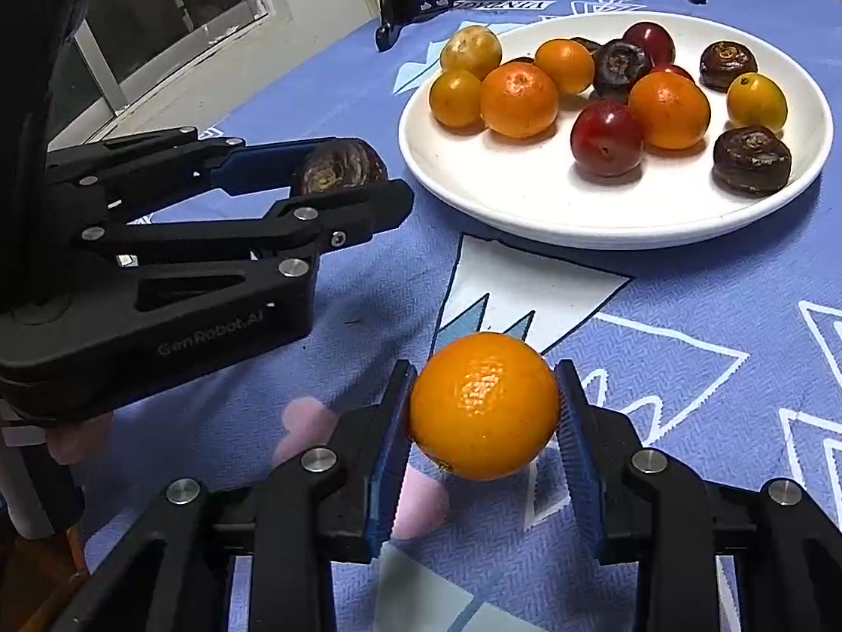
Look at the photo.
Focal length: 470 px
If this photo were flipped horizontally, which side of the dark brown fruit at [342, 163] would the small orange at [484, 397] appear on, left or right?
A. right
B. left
B
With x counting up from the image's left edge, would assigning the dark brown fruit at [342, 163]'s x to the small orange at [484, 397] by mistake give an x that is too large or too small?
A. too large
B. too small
B
